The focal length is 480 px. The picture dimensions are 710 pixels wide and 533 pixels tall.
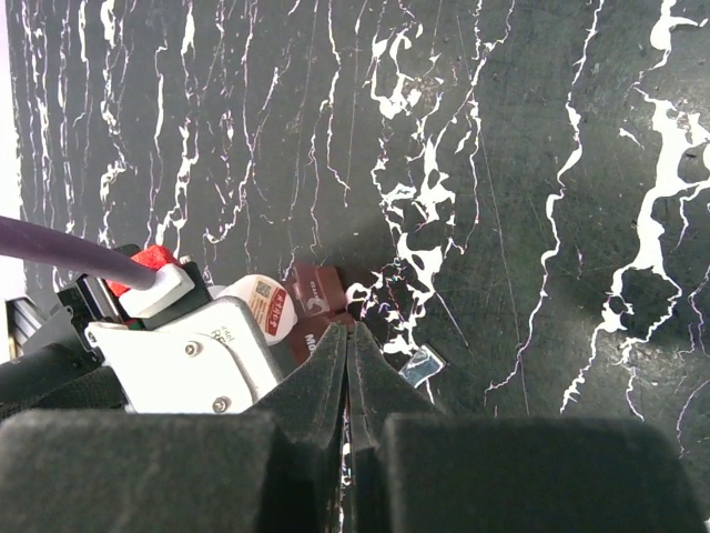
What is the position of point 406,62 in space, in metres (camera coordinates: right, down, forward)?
(0.026, -0.101, 0.240)

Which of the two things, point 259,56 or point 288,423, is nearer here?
point 288,423

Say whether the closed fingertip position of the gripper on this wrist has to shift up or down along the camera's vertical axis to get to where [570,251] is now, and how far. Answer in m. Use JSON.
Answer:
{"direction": "up", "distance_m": 0.027}

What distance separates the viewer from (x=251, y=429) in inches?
1.32

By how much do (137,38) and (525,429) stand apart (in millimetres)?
453

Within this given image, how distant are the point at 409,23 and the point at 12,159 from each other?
61.4 cm

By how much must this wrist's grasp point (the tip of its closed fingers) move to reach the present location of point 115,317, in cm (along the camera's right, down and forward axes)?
(-9.4, 0.0, 4.3)

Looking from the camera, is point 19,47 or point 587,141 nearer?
point 587,141

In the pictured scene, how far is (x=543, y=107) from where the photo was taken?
202 millimetres

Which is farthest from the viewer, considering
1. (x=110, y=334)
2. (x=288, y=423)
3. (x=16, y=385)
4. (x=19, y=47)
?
(x=19, y=47)

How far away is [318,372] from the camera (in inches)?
3.94

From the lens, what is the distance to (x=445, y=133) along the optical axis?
0.232 m

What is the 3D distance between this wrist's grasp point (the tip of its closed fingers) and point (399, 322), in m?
0.119

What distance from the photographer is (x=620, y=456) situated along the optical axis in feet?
0.104

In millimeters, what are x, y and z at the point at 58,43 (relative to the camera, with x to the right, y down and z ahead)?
(-303, -227, 487)

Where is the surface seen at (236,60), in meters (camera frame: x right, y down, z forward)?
(-0.078, -0.137, 0.319)

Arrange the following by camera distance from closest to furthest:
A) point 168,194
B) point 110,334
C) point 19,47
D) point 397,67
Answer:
point 110,334 < point 397,67 < point 168,194 < point 19,47

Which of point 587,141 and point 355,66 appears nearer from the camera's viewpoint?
point 587,141

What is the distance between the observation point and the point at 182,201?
1.256ft

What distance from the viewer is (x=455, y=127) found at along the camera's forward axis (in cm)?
22.8

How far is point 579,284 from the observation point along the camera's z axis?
202 mm

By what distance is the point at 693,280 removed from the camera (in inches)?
6.96

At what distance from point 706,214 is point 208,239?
30.9 centimetres

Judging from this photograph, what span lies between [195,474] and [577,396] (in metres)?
0.213

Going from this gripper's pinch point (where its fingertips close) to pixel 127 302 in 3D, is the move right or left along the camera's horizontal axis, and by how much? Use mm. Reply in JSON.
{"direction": "left", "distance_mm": 63}

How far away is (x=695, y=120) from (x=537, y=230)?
0.068m

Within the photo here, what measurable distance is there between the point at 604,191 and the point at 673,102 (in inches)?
1.50
